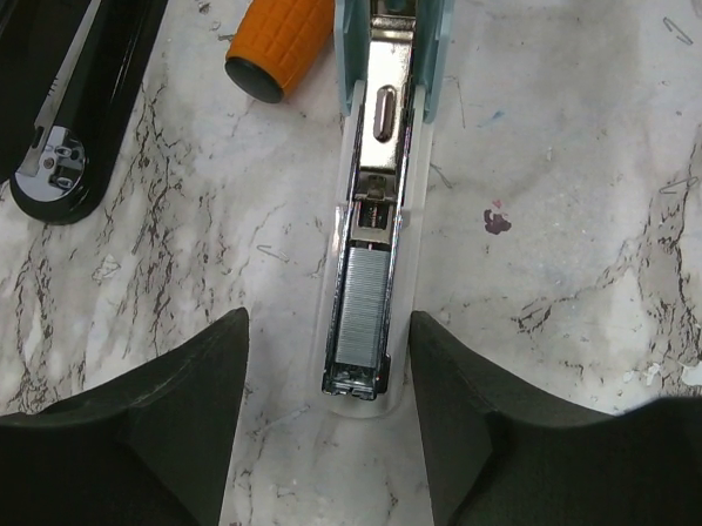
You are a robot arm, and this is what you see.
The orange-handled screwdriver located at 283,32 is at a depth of 14.4 cm.
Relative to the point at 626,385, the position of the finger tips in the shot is higher.
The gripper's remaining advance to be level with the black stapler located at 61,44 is 6.6 cm.
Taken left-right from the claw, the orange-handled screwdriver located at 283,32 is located 1.4 cm to the left.
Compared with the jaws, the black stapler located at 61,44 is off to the left.
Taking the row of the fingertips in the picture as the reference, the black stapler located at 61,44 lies above it.
